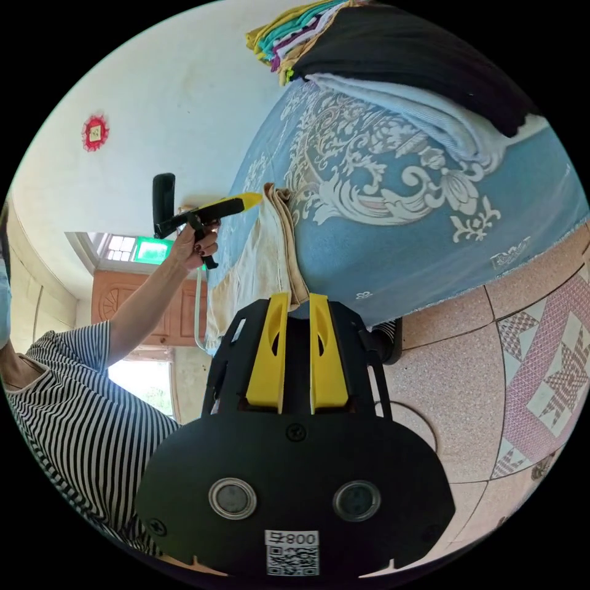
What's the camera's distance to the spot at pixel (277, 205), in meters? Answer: 0.340 meters.
